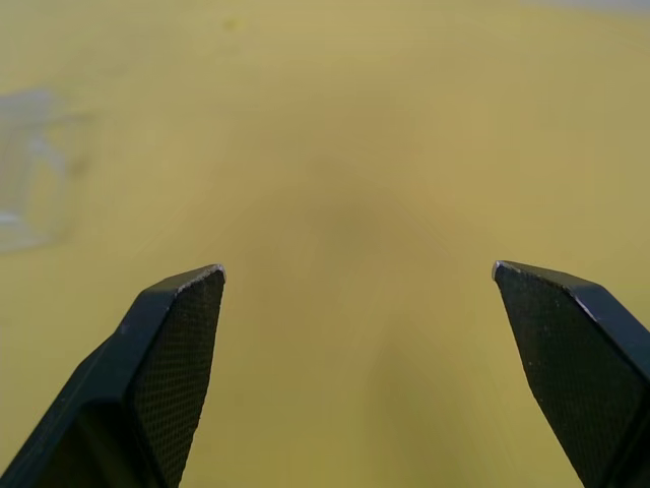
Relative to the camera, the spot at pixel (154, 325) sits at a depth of 0.065 metres.
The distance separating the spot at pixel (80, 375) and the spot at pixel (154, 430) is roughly 0.014 metres.
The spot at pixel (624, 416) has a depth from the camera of 0.059 metres.
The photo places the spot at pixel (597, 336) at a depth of 0.064 metres.
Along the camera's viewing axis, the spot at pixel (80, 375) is 0.059 metres out.
